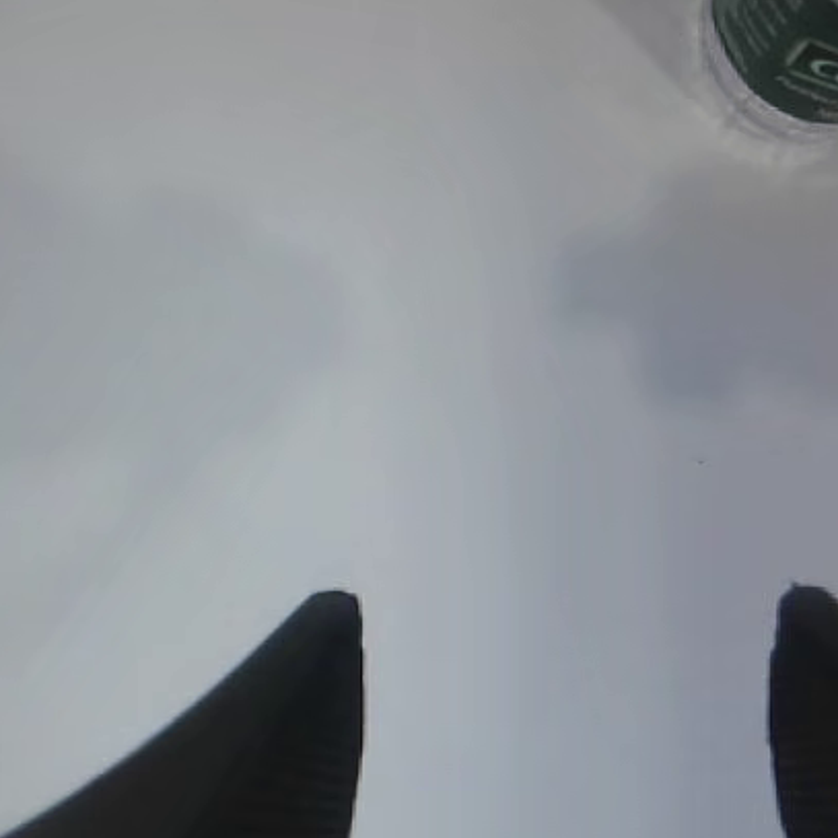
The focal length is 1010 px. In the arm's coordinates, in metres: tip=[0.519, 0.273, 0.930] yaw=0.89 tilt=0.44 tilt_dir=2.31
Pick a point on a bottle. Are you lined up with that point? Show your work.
Bottle: at (824, 25)
Spot straight below the gripper: (521, 548)
Offset right in the picture ≈ 0.057 m
Offset up in the picture ≈ 0.111 m
Picture right, in the arm's axes = (cos(yaw), sin(yaw)) = (cos(0.89), sin(0.89)) = (0.629, 0.777)
Picture up, in the arm's axes = (-sin(yaw), cos(yaw)) = (-0.777, 0.629)
Move = offset right × picture right + offset up × picture up = 0.057 × (0.629, 0.777) + 0.111 × (-0.777, 0.629) = (-0.050, 0.114) m
Goal = tip + move = (0.519, 0.273) + (-0.050, 0.114) = (0.469, 0.387) m
Length of the move = √((-0.050)² + 0.114²) = 0.124 m
Lined up (within 0.02 m)? 0.124 ≥ 0.02, so no
